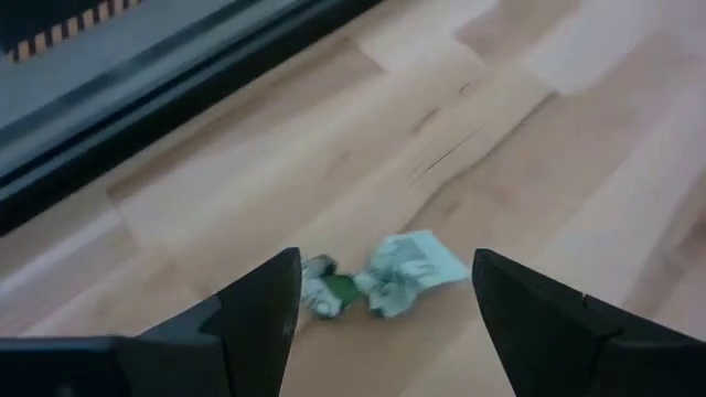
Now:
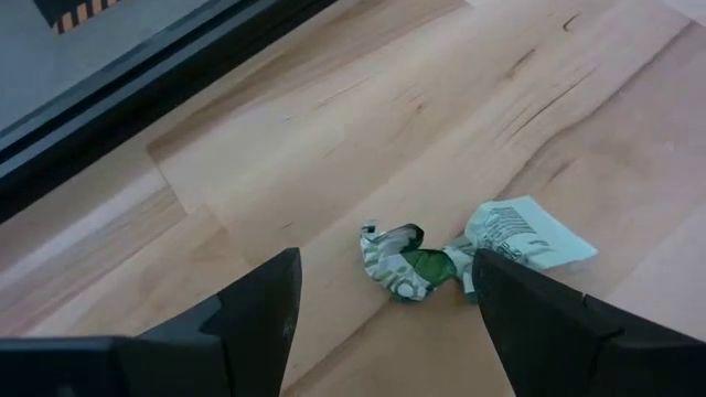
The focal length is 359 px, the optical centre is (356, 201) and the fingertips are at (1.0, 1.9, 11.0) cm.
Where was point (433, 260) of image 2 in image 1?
[343, 283]
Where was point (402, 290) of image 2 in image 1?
[319, 309]
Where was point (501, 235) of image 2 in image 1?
[398, 261]
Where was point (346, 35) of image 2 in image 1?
[284, 95]
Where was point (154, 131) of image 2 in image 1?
[119, 173]
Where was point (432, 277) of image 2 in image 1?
[344, 297]
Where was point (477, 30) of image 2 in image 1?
[391, 92]
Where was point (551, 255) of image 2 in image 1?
[434, 276]
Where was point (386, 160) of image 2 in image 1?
[314, 201]
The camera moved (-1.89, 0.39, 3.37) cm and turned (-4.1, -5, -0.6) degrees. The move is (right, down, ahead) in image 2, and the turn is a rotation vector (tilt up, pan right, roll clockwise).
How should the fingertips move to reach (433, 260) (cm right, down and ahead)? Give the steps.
In image 1: (343, 283)
Lens distortion: small
With the camera's turn undone = (343, 283) rotated by (4.1, 5, 0.6) degrees = (374, 256)
Shift in x = 374 - 433 = -59 px
Pixels from centre = 374 - 356 = 18 px
Depth = (focal length * move right - pixels from centre * move ahead) / shift = (359 * (-1.89) - 18 * 3.37) / (-59) = (-678.51 - 60.66) / (-59) = -739.17 / (-59) = 12.5 cm
Right of the camera = (x - centre x) * depth / focal length = (433 - 356) * 12.5 / 359 = 2.7 cm
Down from the camera = (y - centre y) * depth / focal length = (260 - 201) * 12.5 / 359 = 2.1 cm
Offset = (right, down, depth) - fingertips = (2.7, 2.1, 12.5) - (1.0, 1.9, 11.0) = (1.7, 0.2, 1.5) cm
Would closing now pinch that exact spot? maybe
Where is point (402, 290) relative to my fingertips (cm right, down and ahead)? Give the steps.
In image 1: (319, 309)
Lens distortion: small
With the camera's turn undone = (319, 309) rotated by (4.1, 5, 0.6) degrees = (350, 281)
Shift in x = 350 - 402 = -52 px
Pixels from centre = 350 - 356 = -6 px
Depth = (focal length * move right - pixels from centre * move ahead) / shift = (359 * (-1.89) - (-6) * 3.37) / (-52) = (-678.51 - (-20.22)) / (-52) = -658.29 / (-52) = 12.7 cm
Right of the camera = (x - centre x) * depth / focal length = (402 - 356) * 12.7 / 359 = 1.6 cm
Down from the camera = (y - centre y) * depth / focal length = (290 - 201) * 12.7 / 359 = 3.1 cm
Offset = (right, down, depth) - fingertips = (1.6, 3.1, 12.7) - (1.0, 1.9, 11.0) = (0.6, 1.2, 1.7) cm
Would closing now pinch that exact spot? maybe
